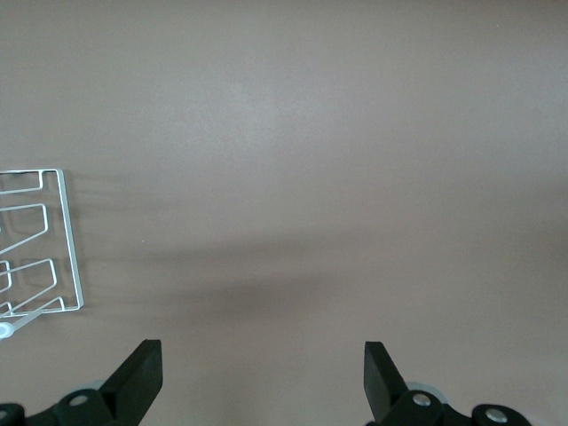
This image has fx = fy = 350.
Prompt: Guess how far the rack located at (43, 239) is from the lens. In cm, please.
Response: 54.2cm.

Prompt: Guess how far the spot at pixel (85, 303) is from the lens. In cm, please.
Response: 56.5cm.

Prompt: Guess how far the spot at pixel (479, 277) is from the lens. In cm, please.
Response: 61.8cm.

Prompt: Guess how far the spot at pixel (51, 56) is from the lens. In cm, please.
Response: 50.3cm.

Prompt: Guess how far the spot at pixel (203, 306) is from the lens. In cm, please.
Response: 58.2cm.

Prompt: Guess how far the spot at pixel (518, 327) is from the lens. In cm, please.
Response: 64.1cm.

